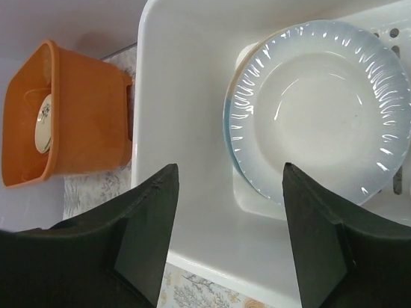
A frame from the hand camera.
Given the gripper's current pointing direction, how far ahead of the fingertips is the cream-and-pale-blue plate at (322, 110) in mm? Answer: approximately 133 millimeters
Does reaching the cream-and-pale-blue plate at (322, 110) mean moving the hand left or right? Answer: right
